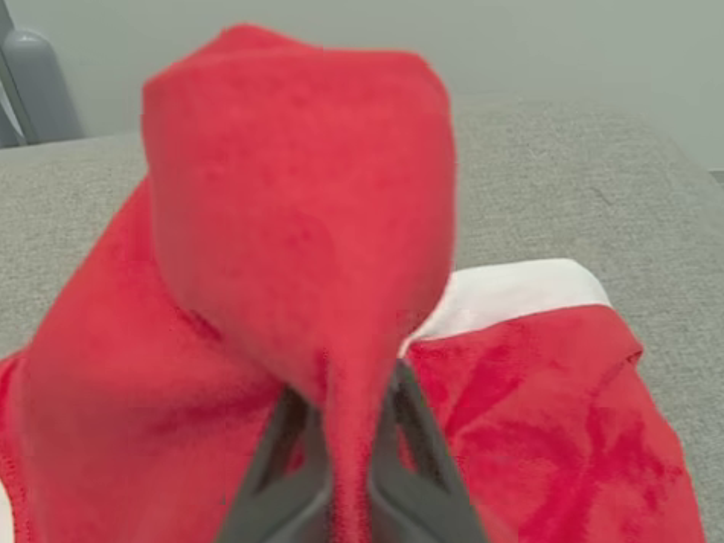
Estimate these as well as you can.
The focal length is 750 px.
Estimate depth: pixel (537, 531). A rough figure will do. 22 cm
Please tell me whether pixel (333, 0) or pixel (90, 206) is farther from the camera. pixel (333, 0)
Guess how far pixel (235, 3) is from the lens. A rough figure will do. 62 cm
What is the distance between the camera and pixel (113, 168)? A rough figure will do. 36 cm
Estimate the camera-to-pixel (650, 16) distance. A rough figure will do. 66 cm
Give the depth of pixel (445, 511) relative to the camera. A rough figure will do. 8 cm
